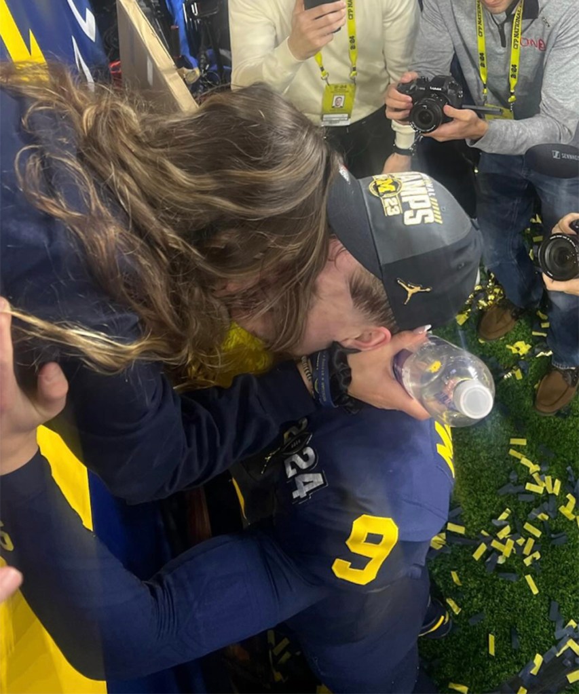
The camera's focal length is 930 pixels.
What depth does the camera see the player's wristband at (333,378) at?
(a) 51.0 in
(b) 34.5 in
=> a
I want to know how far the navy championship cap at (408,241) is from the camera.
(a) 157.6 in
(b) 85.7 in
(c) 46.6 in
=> c
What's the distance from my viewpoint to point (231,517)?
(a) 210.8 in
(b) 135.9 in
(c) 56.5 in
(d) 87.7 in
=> c
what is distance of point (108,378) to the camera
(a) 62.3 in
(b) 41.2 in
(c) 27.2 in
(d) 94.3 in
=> b
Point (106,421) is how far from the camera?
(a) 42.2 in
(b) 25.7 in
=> a
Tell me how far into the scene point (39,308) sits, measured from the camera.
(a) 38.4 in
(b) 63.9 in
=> a
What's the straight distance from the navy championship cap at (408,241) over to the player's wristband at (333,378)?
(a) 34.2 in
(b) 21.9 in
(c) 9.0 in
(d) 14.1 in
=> c
